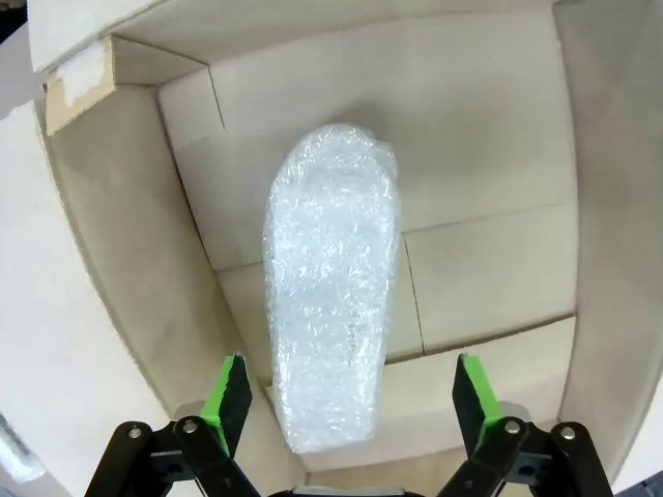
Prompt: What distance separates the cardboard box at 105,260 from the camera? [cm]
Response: 13.4 centimetres

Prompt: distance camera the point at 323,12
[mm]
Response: 143 millimetres

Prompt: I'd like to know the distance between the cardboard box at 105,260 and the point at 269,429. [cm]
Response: 18.7 centimetres

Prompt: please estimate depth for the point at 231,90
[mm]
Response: 192 millimetres

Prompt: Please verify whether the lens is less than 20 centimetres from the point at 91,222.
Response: yep

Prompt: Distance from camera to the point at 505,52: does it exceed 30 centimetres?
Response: nope

